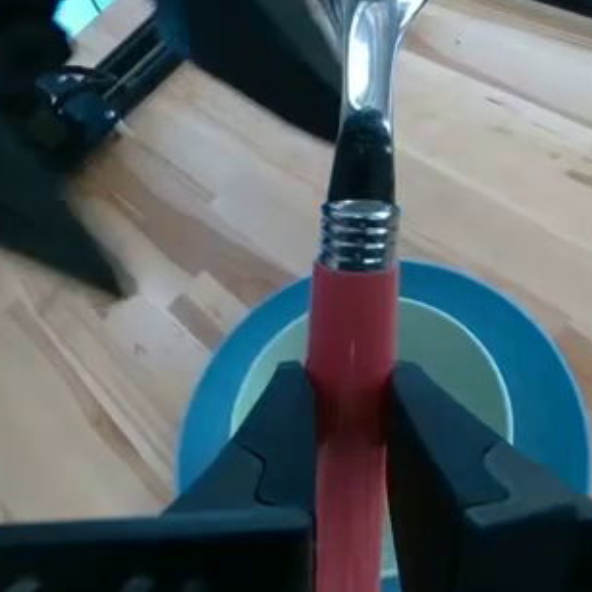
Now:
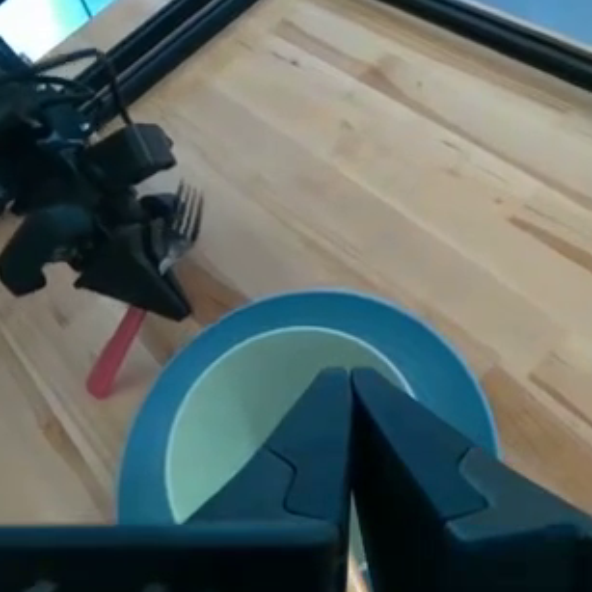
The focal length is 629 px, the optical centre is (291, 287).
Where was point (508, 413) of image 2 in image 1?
[587, 376]
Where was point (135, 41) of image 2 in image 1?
[155, 24]
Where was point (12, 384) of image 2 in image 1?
[57, 381]
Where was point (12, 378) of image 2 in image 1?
[57, 375]
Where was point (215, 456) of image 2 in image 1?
hidden
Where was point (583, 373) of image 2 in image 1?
out of view
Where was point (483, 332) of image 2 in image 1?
[551, 293]
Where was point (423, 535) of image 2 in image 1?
on the gripper
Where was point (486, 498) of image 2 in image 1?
on the gripper
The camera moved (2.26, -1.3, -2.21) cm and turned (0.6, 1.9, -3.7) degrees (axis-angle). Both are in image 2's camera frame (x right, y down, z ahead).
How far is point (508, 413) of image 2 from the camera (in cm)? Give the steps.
Match in image 1: (587, 376)
Lens distortion: small
With the camera's turn undone = (587, 376) rotated by (-0.6, -1.9, 3.7) degrees = (556, 399)
Shift in x = 556 - 508 = 48 px
Pixels from centre = 556 - 291 = 265 px
Depth = (focal length * move right - pixels from centre * move ahead) / shift = (629 * 2.26 - 265 * (-2.21)) / 48 = (1421.54 - (-585.65)) / 48 = 2007.19 / 48 = 41.8 cm
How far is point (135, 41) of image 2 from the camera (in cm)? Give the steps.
Match in image 1: (155, 24)
Lens distortion: small
With the camera's turn undone = (155, 24) rotated by (-0.6, -1.9, 3.7) degrees = (151, 21)
Shift in y = 21 - 41 = -20 px
Pixels from centre = 21 - 287 = -266 px
Depth = (focal length * move down - pixels from centre * move ahead) / shift = (629 * (-1.3) - (-266) * (-2.21)) / (-20) = (-817.7 - 587.86) / (-20) = -1405.56 / (-20) = 70.3 cm
